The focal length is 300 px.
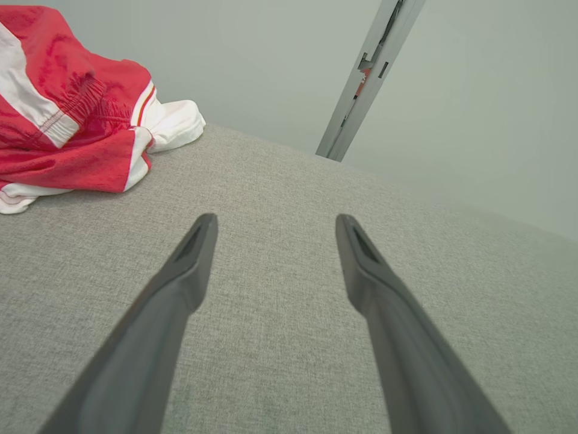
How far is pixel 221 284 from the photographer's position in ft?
0.698

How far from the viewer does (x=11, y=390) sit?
0.429ft

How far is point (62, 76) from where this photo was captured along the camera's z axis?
0.629 ft

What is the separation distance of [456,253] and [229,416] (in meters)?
0.303

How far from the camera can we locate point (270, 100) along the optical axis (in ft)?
2.231

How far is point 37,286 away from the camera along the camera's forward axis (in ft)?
0.547

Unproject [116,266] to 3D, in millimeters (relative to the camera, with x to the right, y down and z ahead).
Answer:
(-119, 34, 194)

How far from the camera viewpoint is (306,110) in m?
0.700

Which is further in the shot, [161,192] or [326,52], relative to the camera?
[326,52]

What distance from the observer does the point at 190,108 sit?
0.356 m

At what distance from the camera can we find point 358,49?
2.053 ft

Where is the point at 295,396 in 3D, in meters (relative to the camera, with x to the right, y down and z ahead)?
(0.004, 0.107, 0.178)

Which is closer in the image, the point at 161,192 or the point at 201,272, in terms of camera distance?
the point at 201,272

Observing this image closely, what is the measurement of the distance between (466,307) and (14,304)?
352 mm

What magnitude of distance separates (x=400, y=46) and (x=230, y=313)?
669 millimetres

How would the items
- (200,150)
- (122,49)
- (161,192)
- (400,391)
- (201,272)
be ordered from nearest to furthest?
(400,391)
(201,272)
(161,192)
(200,150)
(122,49)

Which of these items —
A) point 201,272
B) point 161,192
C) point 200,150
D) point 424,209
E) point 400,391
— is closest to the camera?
point 400,391

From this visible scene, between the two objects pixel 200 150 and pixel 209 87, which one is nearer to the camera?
pixel 200 150

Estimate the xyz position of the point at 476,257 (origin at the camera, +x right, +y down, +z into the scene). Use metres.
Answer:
(0.222, 0.048, 0.363)

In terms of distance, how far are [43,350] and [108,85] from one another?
0.265m

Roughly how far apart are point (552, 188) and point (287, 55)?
84.5 centimetres

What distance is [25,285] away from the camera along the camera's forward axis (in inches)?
6.47

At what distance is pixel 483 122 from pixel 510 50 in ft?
0.535
